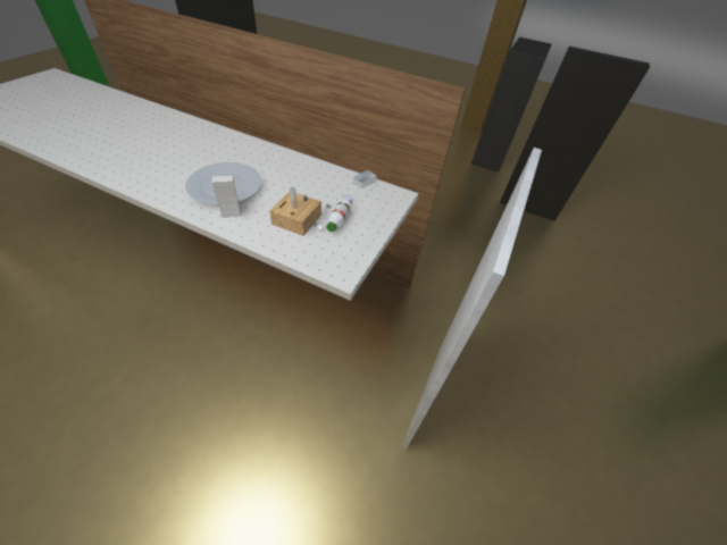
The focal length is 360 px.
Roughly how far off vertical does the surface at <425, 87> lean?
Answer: Around 1 degree.
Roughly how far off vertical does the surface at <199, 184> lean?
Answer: Around 76 degrees.
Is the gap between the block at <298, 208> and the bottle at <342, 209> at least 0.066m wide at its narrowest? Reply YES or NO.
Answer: NO.
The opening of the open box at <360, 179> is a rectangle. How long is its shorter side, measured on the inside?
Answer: Around 0.042m.
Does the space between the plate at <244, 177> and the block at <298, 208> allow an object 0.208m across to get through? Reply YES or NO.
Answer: NO.
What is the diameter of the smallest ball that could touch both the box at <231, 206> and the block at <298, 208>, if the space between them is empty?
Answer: Around 0.100m.
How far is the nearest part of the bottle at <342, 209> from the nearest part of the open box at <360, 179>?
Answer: Around 0.134m.
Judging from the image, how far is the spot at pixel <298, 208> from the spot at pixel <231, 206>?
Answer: Around 0.196m.
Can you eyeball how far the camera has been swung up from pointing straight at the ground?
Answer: Around 42 degrees.
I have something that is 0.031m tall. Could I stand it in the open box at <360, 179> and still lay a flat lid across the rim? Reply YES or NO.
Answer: NO.
